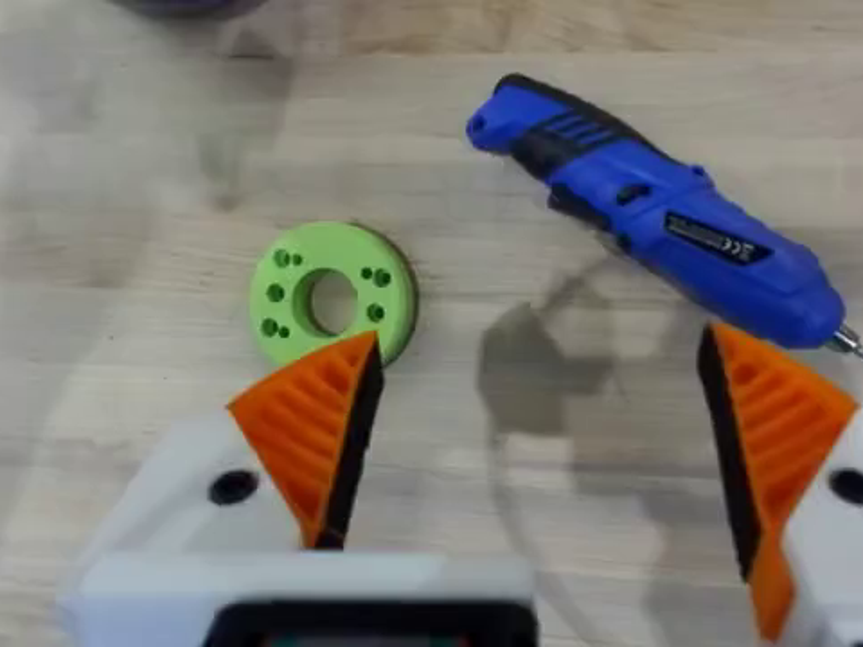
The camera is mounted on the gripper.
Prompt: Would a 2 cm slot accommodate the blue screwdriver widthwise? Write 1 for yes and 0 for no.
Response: 0

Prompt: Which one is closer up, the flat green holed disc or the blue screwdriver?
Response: blue screwdriver

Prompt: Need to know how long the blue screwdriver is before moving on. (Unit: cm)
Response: 22.4

